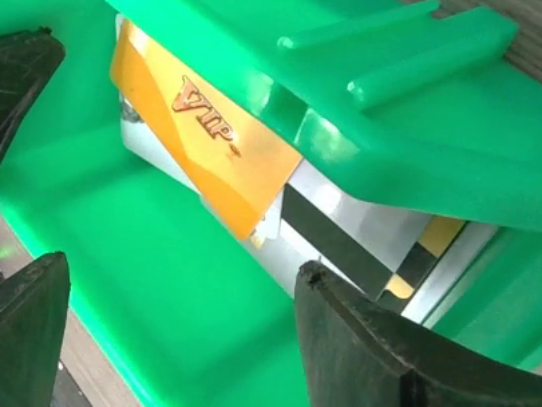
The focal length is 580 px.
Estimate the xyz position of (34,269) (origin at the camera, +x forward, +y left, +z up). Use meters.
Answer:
(0.125, 0.053, -0.015)

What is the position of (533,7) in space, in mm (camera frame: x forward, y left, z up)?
(138, -58, 44)

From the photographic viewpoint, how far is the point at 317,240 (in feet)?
0.562

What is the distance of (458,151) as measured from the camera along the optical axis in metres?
0.090

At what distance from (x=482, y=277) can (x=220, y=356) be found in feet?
0.275

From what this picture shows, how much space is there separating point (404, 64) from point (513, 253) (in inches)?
1.67

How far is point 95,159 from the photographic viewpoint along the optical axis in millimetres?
215

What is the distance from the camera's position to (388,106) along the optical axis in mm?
103

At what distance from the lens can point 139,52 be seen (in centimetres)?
19.5

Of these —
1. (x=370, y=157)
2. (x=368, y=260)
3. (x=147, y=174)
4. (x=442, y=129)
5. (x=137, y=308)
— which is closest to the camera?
(x=370, y=157)

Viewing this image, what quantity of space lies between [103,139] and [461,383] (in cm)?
17.9

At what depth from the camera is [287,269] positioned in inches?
7.31

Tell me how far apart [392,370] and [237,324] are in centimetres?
11.0

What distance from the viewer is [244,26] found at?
0.112 metres

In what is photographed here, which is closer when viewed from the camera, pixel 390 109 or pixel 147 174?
pixel 390 109

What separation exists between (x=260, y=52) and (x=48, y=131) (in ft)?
0.451

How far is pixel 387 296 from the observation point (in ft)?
0.520

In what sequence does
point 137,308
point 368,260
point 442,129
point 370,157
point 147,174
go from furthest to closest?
1. point 147,174
2. point 137,308
3. point 368,260
4. point 442,129
5. point 370,157

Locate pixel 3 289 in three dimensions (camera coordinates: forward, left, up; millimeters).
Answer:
(110, 54, -17)

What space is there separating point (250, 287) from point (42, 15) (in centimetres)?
11.3

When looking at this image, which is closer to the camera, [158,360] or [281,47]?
[281,47]

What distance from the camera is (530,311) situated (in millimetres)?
121

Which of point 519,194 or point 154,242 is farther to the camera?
point 154,242
